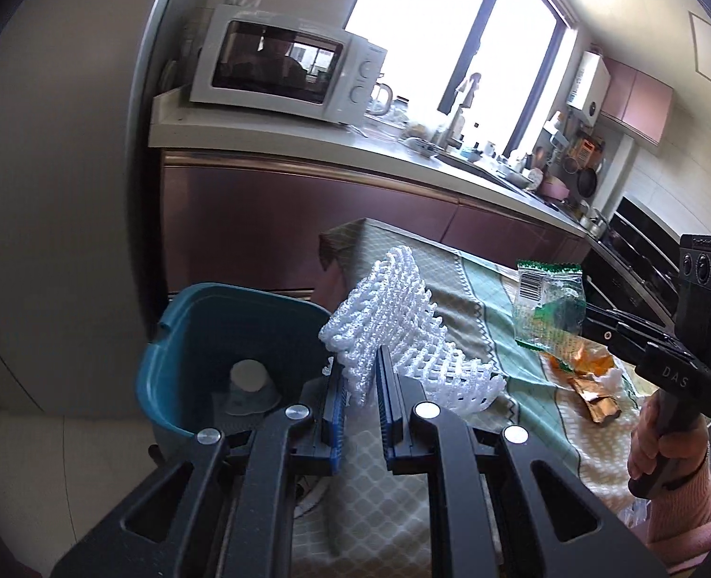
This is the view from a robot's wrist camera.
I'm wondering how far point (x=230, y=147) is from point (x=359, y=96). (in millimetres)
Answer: approximately 406 millimetres
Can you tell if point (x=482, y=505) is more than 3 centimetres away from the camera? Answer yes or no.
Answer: yes
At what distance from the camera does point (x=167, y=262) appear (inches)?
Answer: approximately 19.9 inches
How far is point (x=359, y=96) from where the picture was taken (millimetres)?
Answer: approximately 634 millimetres
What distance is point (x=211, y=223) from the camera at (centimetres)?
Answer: approximately 49.8 centimetres
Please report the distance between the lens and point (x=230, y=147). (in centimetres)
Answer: approximately 41.5 centimetres
